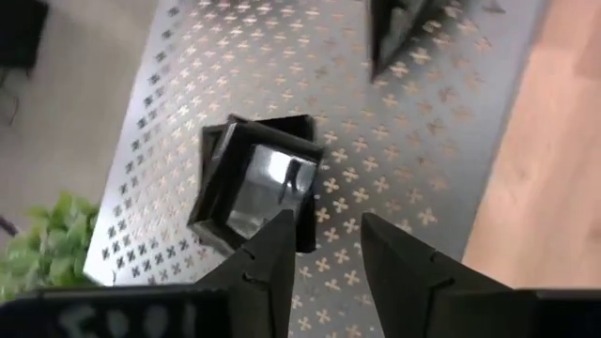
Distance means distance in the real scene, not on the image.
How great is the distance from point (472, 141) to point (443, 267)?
0.087 metres

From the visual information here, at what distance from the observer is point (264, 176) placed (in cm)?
14.9

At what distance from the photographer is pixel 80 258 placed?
0.866 ft

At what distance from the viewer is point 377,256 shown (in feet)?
0.284

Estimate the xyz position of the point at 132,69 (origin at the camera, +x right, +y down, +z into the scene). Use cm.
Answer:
(-88.1, -53.3, 156.0)

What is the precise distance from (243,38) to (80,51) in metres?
2.080

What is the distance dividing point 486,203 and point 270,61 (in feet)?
0.712

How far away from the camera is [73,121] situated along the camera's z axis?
170.4 centimetres

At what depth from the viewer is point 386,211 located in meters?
0.145

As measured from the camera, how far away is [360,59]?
15.6 cm

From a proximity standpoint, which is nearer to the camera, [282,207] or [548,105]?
[282,207]

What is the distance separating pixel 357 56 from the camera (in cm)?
15.7

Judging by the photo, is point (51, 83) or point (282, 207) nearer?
point (282, 207)

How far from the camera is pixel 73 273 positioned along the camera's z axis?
0.858 ft

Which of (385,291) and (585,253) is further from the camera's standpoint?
(585,253)

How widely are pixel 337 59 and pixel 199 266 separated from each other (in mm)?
145

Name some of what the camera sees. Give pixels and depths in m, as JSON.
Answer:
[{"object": "small black square plate", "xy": [258, 178], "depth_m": 0.150}]

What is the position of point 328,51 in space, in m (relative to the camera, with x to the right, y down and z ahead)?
(0.013, -0.065, 0.163)
